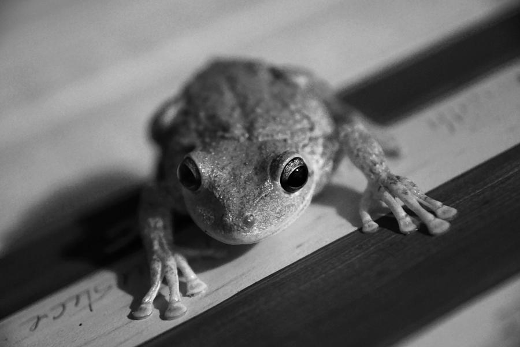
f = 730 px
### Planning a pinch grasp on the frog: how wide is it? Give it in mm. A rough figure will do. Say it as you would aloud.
twenty-nine millimetres

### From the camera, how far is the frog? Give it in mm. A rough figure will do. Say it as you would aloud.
one hundred eleven millimetres

